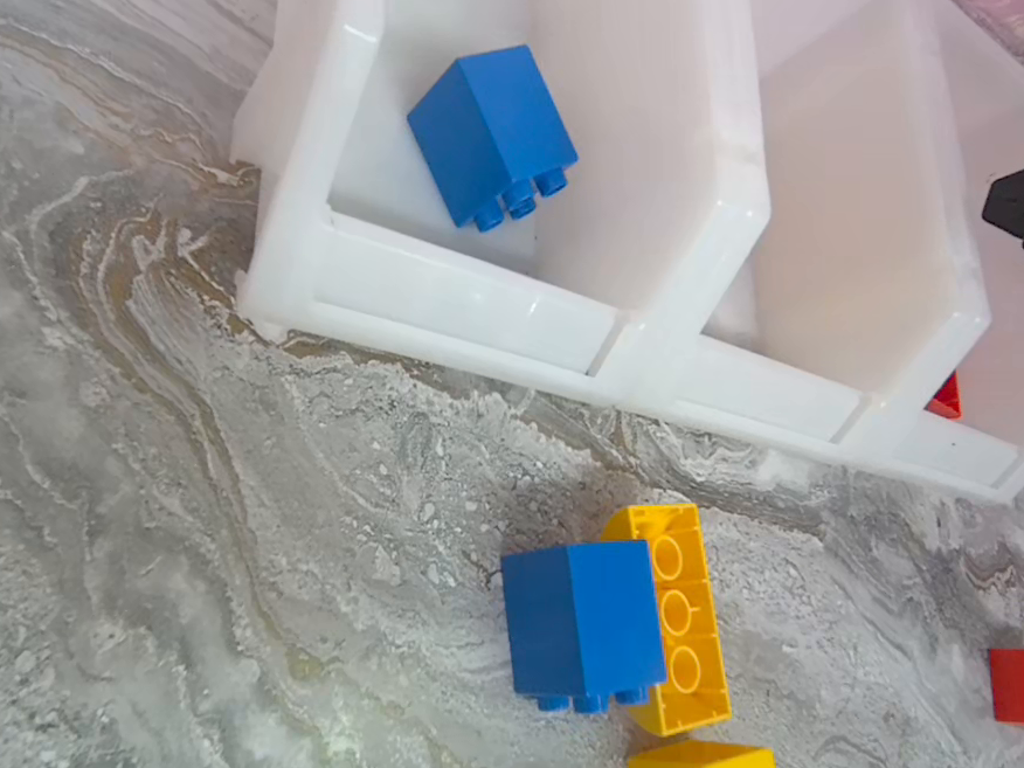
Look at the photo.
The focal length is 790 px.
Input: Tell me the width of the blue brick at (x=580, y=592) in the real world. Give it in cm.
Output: 4.3 centimeters.
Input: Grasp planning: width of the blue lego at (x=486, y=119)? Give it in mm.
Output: 43 millimeters.
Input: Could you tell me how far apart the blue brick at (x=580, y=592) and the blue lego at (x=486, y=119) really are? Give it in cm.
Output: 13.1 centimeters.
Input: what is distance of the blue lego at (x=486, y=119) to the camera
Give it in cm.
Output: 23.3 centimeters.
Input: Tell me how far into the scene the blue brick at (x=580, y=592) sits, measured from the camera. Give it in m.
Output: 0.216 meters.
